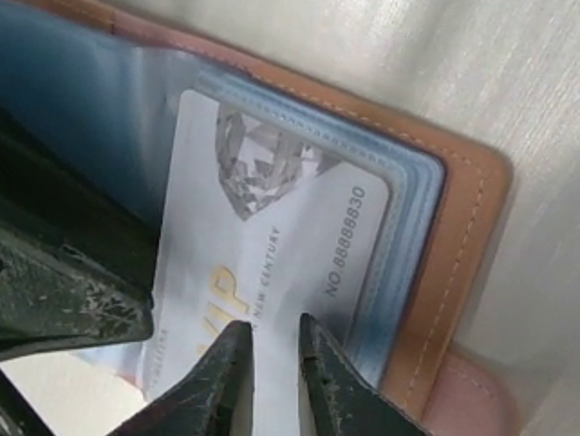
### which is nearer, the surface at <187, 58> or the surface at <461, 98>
the surface at <461, 98>

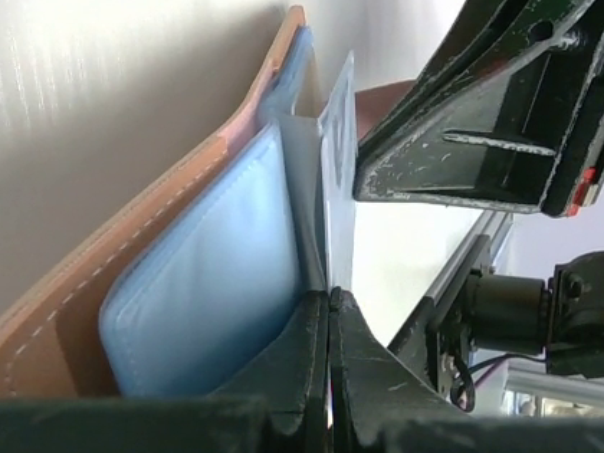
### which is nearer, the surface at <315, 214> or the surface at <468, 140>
the surface at <315, 214>

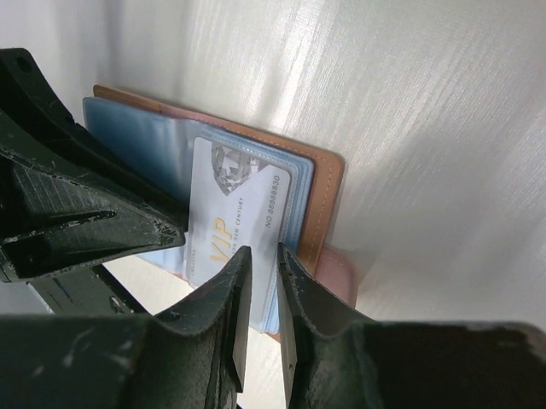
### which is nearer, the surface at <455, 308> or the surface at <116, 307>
the surface at <455, 308>

